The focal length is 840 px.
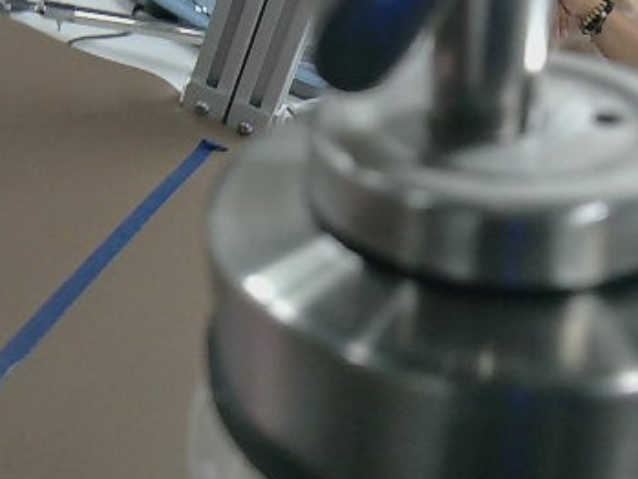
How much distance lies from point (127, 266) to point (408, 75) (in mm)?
208

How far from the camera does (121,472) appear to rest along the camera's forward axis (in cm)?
32.5

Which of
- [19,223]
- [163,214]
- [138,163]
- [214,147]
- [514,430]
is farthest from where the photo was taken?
[214,147]

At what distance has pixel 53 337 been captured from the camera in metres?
0.372

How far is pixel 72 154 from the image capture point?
1.641 feet

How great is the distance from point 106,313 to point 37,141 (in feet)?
0.491

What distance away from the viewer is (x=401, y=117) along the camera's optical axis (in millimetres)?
268

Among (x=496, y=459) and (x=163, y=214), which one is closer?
(x=496, y=459)

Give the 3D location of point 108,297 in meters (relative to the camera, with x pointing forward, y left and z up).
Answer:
(0.407, 0.099, -0.027)

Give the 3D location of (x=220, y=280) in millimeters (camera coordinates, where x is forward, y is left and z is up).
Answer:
(273, 32, -13)

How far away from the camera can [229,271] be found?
0.885 ft

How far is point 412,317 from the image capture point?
235 millimetres

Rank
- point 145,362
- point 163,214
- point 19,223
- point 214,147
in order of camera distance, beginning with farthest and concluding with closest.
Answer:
point 214,147 → point 163,214 → point 19,223 → point 145,362

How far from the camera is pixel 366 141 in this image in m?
0.260

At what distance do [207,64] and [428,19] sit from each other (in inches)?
16.24

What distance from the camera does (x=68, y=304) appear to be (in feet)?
1.287

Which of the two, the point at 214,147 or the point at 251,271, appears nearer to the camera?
the point at 251,271

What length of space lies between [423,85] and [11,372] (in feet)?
0.663

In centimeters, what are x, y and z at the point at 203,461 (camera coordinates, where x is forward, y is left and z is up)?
(34.3, 4.6, -9.0)

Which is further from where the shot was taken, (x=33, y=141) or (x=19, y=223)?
(x=33, y=141)

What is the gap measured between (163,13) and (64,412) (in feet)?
2.404

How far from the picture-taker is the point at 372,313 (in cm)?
23.6

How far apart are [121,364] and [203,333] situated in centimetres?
4.8
